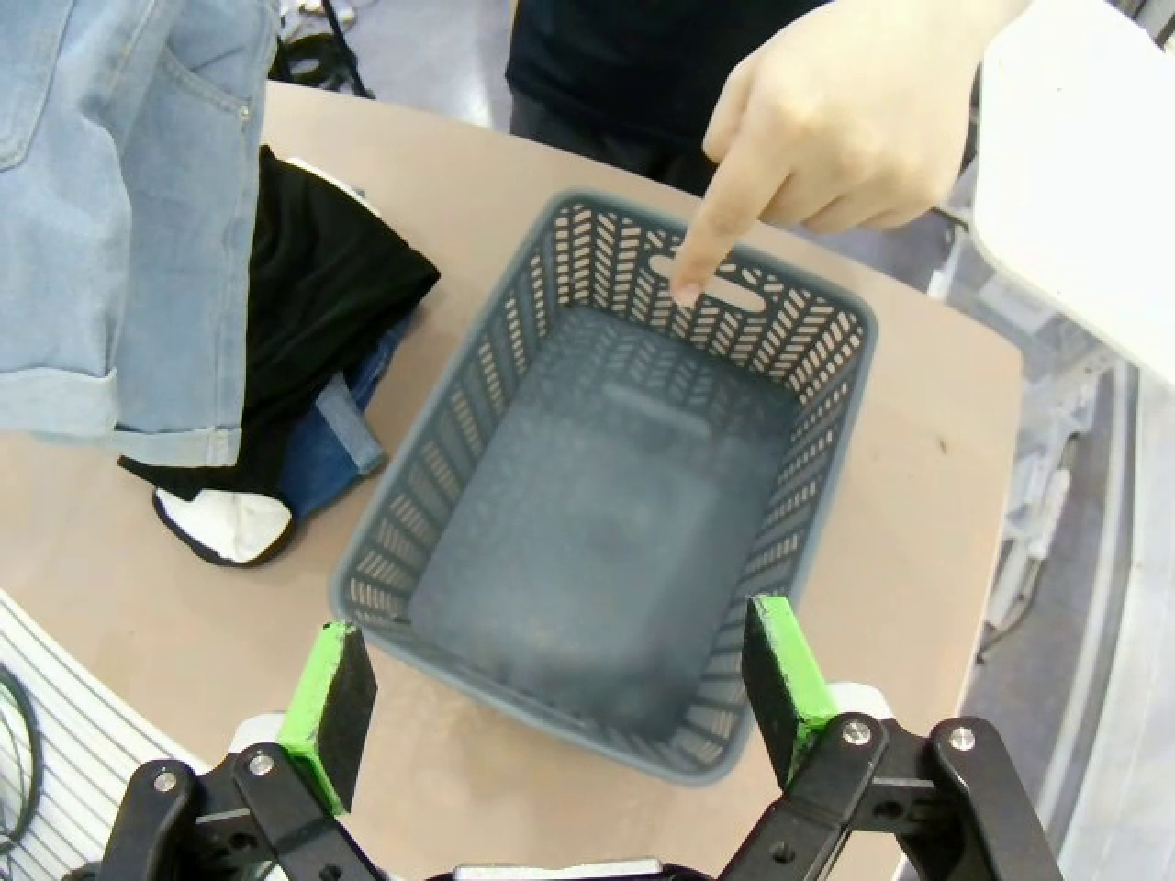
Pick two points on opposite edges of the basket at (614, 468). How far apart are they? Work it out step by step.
True size ≈ 21.9 cm
Edges: (428, 402), (812, 556)
Apparent size = √((812 - 428)² + (556 - 402)²) = 414 px
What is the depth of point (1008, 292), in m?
1.543
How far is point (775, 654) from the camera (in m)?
0.114
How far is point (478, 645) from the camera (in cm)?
42.5
